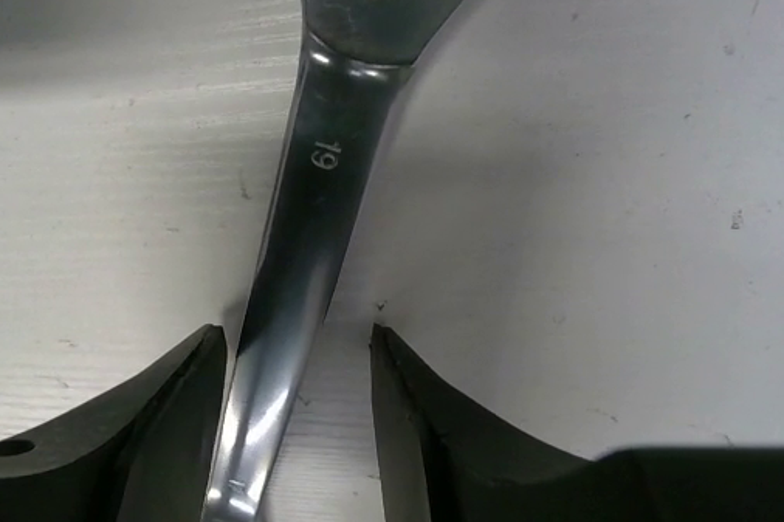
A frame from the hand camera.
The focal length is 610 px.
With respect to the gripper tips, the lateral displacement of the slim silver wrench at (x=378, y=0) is 1.5 centimeters to the right.
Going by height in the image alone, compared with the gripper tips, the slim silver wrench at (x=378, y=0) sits higher.
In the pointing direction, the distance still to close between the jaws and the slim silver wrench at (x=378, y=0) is 1.6 centimeters.
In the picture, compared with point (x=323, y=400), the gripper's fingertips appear higher.
